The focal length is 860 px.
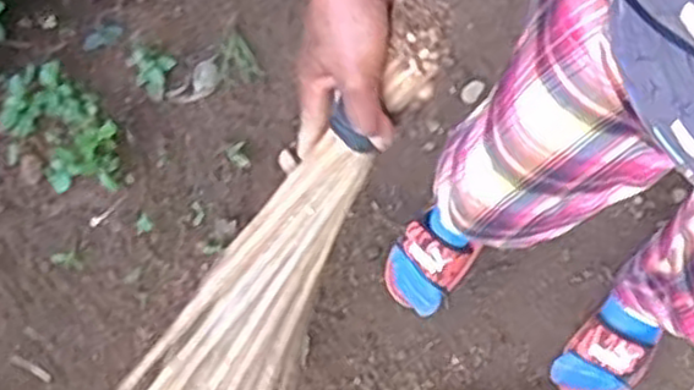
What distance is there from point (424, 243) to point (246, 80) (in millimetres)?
391

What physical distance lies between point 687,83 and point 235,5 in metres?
1.072

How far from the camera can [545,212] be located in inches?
27.94

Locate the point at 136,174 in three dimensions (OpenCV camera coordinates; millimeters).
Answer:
(-309, -29, 1301)

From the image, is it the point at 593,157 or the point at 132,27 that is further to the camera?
the point at 132,27

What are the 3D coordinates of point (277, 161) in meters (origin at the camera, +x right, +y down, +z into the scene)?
(-0.105, -0.050, 1.329)

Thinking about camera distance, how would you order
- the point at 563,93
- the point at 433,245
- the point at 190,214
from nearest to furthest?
1. the point at 563,93
2. the point at 433,245
3. the point at 190,214

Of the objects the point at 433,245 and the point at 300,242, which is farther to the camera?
the point at 433,245

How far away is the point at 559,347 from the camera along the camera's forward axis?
123.0cm

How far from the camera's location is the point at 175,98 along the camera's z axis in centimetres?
132.1

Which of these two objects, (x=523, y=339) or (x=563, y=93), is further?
(x=523, y=339)

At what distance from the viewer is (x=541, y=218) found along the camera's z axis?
723 millimetres

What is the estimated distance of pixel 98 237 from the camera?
50.69 inches

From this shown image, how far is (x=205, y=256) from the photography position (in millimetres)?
1283

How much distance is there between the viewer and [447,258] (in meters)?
1.183

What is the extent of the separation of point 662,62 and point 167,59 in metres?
1.018

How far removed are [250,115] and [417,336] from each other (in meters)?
0.426

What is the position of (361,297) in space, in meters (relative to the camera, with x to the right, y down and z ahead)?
(0.023, 0.154, 1.277)

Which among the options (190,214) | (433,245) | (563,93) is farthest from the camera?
(190,214)

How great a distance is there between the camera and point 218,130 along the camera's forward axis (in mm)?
1333

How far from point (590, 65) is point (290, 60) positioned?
83.8 centimetres

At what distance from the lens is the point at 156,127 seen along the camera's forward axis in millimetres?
1321

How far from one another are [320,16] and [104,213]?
33.61 inches
